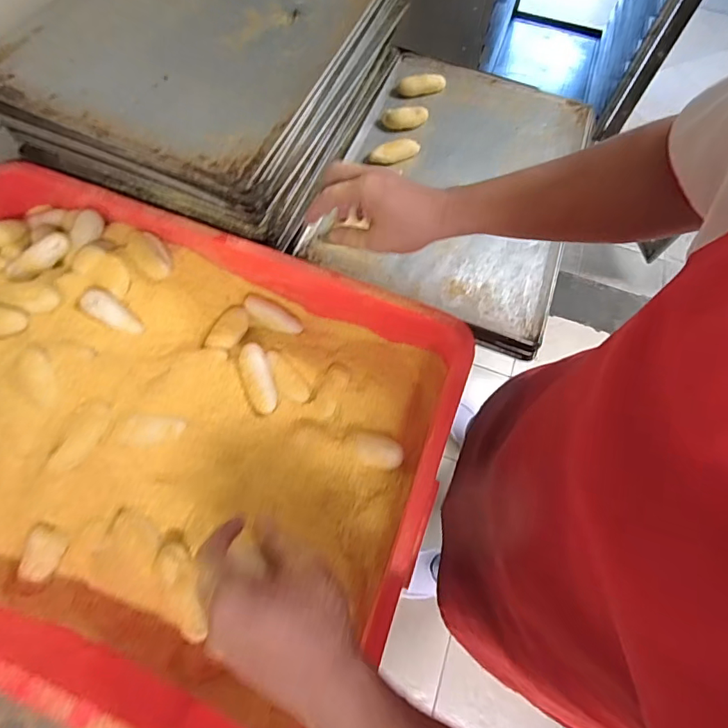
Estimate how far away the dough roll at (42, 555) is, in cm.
43.0
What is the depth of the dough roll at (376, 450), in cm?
47.8
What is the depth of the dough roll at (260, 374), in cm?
51.4
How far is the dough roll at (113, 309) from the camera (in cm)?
50.6
